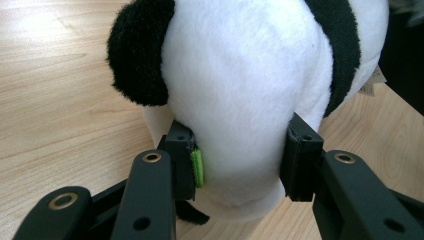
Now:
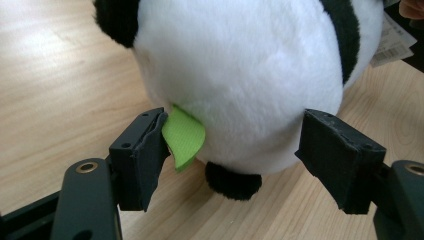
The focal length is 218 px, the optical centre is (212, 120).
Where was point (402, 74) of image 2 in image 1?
[394, 106]
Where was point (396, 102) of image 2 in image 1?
[386, 134]
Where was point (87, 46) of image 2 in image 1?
[91, 38]
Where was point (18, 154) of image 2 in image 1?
[4, 151]
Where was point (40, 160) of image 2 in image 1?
[28, 160]
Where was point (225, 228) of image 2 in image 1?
out of view
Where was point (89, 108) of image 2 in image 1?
[87, 107]
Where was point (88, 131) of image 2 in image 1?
[84, 132]
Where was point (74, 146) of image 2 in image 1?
[67, 148]
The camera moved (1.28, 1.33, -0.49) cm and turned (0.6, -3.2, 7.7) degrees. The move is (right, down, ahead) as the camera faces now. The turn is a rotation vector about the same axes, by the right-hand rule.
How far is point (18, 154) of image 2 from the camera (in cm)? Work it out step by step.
Same point in image 1: (4, 151)
Lens distortion: small
Corrected for the turn = (4, 151) rotated by (-0.6, 3.2, -7.7) degrees = (31, 177)
Shift in y = 177 − 154 = 23 px
Pixels from centre = 177 − 120 = 57 px
Depth = (focal length × move down − pixels from centre × move ahead) ÷ shift = (218 × 1.33 − 57 × (-0.49)) ÷ 23 = (289.94 − (-27.93)) ÷ 23 = 317.87 ÷ 23 = 13.8 cm
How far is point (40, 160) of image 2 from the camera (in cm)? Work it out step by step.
Same point in image 1: (28, 160)
Lens distortion: small
Corrected for the turn = (28, 160) rotated by (-0.6, 3.2, -7.7) degrees = (54, 183)
Shift in y = 183 − 160 = 23 px
Pixels from centre = 183 − 120 = 63 px
Depth = (focal length × move down − pixels from centre × move ahead) ÷ shift = (218 × 1.33 − 63 × (-0.49)) ÷ 23 = (289.94 − (-30.87)) ÷ 23 = 320.81 ÷ 23 = 13.9 cm
